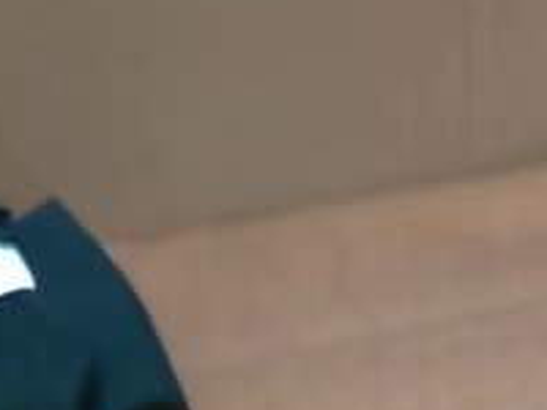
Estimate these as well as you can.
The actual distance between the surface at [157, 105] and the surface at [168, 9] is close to 8 cm.
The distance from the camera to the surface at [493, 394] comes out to 54 cm.
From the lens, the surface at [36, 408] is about 39 cm away.
